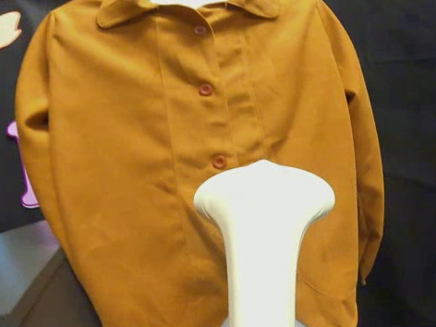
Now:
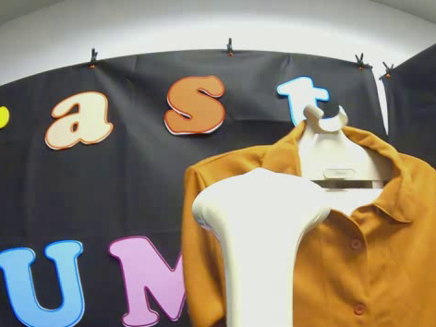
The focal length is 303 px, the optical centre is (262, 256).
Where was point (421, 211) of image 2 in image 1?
[289, 13]
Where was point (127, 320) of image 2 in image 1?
[26, 199]
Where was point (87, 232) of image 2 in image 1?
out of view
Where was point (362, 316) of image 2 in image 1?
[210, 98]
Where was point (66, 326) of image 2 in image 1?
out of view
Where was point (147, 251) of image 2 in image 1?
hidden
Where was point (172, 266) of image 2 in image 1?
hidden
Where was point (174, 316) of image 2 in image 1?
hidden
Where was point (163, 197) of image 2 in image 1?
hidden
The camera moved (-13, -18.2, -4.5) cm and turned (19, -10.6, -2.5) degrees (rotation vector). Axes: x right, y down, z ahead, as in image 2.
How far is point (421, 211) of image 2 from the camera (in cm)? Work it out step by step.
Same point in image 1: (289, 13)
Lens distortion: too large to triangulate
Estimated depth ≈ 40.3 cm
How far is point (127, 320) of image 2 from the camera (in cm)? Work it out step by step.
Same point in image 1: (26, 199)
Lens distortion: too large to triangulate
Estimated depth ≈ 84.6 cm
